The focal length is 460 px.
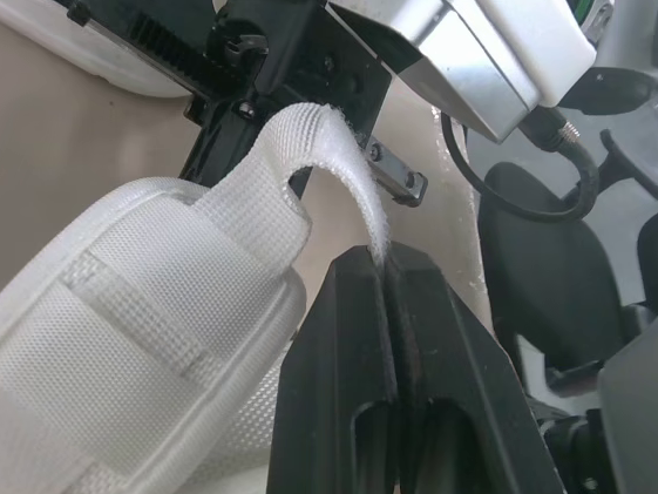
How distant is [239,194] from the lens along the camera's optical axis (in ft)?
0.298

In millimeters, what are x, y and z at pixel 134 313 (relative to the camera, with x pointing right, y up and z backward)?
(-33, -11, -79)

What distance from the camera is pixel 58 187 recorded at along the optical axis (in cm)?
17.6

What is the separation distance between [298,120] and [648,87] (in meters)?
0.259

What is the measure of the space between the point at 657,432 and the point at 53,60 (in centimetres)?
34.5

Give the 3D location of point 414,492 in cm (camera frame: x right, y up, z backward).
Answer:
(1.2, -3.3, -6.2)

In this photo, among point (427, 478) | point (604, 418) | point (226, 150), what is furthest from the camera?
point (604, 418)

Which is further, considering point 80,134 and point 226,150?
point 80,134

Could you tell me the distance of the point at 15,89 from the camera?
0.183 meters

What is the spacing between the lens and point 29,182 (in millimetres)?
172

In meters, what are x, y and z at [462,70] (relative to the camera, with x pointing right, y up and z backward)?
(0.026, 0.034, -0.088)

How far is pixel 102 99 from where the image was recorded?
0.661 feet

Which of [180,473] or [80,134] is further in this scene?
[80,134]

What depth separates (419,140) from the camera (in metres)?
0.321

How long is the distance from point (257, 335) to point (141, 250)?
0.087 ft

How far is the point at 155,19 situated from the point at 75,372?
3.77 inches

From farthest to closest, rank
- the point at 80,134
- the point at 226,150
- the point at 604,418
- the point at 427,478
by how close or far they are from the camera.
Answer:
the point at 604,418 > the point at 80,134 > the point at 226,150 > the point at 427,478

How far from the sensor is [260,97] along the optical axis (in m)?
0.119

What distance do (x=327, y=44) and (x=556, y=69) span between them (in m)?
0.057

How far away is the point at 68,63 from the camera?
197mm

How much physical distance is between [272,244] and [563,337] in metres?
0.920

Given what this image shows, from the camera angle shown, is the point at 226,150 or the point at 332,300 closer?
the point at 332,300

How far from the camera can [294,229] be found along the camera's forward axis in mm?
92
